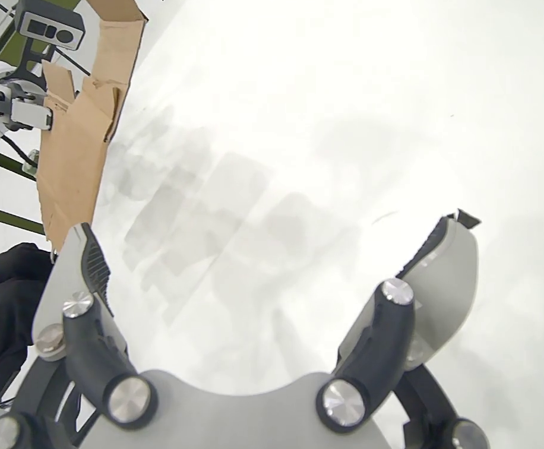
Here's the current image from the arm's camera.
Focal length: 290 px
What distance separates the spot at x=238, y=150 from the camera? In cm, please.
About 33.6cm

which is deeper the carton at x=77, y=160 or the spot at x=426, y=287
The carton at x=77, y=160

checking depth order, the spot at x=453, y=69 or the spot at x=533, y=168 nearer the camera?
The spot at x=533, y=168

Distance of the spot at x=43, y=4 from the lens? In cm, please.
About 27.1cm

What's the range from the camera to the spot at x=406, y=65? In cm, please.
About 26.3cm

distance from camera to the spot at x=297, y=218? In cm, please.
About 27.5cm

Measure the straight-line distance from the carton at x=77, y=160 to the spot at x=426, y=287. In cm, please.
About 26.2cm

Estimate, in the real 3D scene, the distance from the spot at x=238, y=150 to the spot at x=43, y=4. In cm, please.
About 27.7cm

